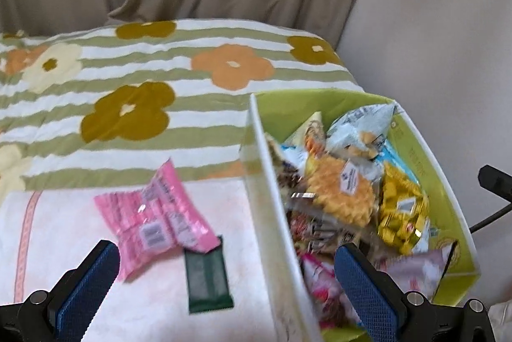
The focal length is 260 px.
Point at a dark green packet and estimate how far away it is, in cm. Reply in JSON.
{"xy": [207, 277], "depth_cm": 27.9}
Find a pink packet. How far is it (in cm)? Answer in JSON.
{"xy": [153, 220], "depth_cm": 25.8}
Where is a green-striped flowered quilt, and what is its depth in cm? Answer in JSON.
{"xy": [103, 82], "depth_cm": 73.3}
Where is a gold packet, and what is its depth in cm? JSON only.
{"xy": [399, 215], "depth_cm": 22.4}
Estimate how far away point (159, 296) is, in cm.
26.3
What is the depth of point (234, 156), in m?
0.61
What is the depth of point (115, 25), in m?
0.93
